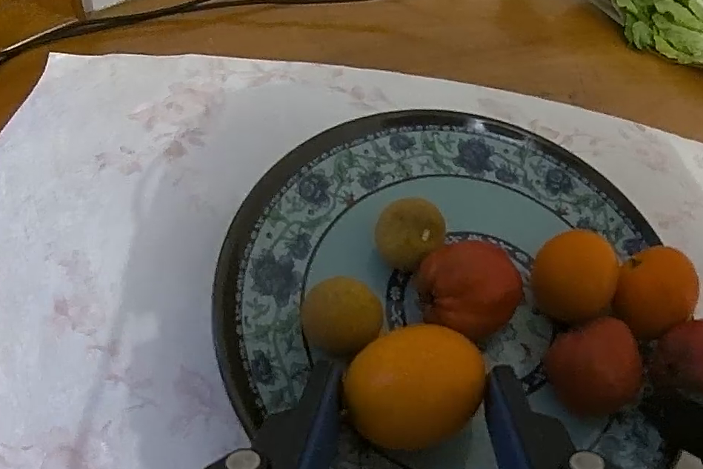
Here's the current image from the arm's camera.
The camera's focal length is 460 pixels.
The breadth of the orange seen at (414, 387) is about 3.7 cm.
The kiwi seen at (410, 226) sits 14.8 cm from the camera.
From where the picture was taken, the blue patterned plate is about 19.3 cm away.
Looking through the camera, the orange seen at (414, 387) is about 10.6 cm away.
